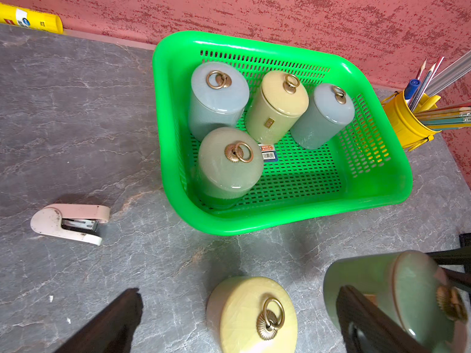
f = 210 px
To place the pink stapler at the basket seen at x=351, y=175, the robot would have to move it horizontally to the right in the image.
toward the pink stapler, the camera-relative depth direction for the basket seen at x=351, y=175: closer
